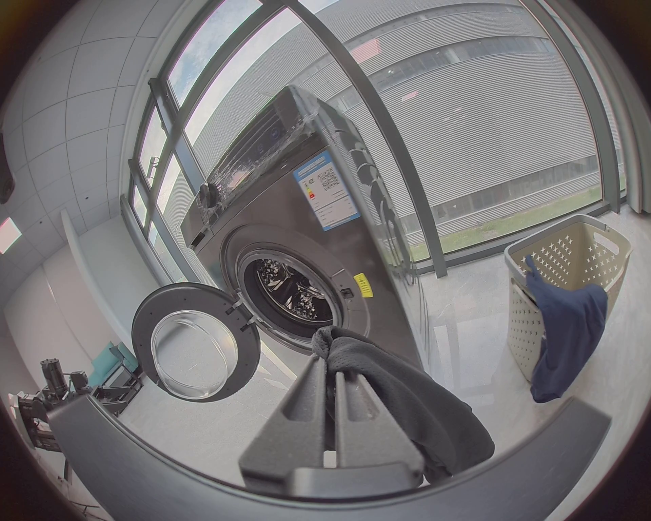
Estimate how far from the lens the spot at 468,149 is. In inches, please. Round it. 26 in
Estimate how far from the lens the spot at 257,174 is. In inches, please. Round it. 11 in
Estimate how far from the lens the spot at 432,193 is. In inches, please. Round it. 33 in
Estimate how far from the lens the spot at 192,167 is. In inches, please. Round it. 49 in
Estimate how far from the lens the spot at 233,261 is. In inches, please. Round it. 18 in
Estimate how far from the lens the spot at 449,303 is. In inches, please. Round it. 28 in
